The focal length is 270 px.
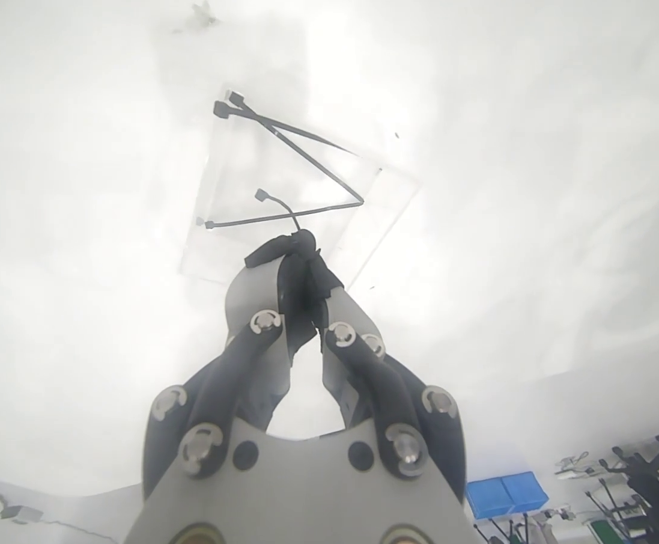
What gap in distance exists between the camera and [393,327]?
253 mm

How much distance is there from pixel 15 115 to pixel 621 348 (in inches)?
21.23

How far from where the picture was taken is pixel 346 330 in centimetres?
8.9

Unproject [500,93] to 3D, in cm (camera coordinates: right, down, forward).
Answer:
(9.0, -9.6, 14.9)

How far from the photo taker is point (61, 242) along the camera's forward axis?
0.516 ft

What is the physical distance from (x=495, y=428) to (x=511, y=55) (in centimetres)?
282.3

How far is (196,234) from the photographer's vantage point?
169 millimetres

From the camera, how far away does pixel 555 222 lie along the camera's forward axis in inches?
8.15

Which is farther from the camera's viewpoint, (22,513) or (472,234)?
(22,513)

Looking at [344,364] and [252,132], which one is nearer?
[344,364]

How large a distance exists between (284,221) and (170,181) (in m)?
0.070

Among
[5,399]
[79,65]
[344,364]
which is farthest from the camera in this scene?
[5,399]

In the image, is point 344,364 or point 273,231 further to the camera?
point 273,231

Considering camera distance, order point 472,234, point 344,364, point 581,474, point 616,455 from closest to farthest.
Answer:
point 344,364 < point 472,234 < point 616,455 < point 581,474

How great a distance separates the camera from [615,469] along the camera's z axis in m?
2.906

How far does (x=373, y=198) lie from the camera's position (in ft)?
0.569

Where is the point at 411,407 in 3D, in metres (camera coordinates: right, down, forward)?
(0.020, 0.034, 0.070)

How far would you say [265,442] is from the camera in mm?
63

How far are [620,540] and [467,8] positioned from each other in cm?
559.2

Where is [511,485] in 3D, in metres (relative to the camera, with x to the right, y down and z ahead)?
(1.920, 2.274, 3.116)

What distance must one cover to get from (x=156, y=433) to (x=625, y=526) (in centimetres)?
529.4

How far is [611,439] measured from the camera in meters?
2.700

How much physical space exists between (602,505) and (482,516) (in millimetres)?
1611
